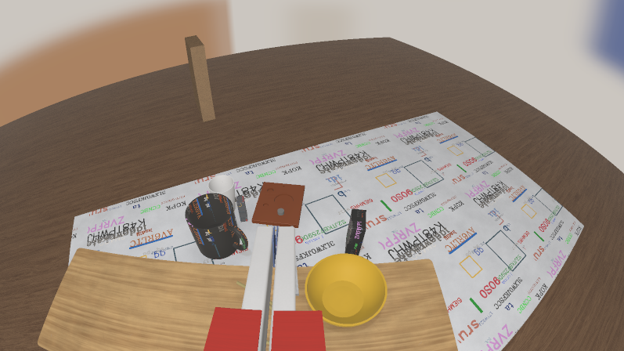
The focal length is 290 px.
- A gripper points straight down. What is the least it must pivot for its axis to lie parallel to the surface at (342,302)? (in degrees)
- roughly 90°
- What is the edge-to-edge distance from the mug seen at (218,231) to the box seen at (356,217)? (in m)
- roughly 0.162 m
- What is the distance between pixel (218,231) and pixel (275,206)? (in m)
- roughly 0.156 m
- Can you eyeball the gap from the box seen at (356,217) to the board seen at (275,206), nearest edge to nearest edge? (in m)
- roughly 0.091 m
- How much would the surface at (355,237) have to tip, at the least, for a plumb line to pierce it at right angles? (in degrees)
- roughly 90°
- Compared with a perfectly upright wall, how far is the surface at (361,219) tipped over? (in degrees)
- roughly 89°
